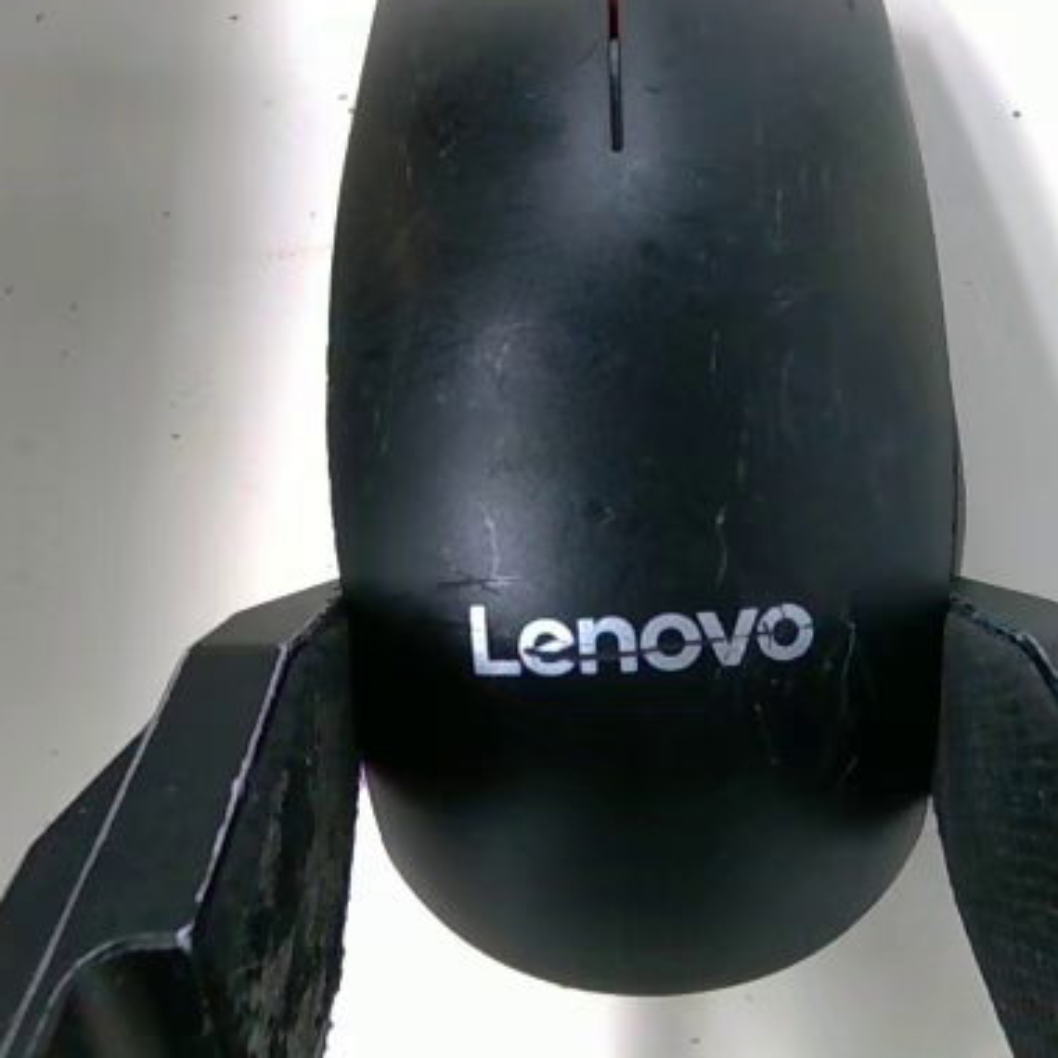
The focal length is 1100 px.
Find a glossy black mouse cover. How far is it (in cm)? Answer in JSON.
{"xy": [641, 405], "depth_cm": 8.4}
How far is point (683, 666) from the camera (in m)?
0.08
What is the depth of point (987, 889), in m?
0.08
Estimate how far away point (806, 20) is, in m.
0.10
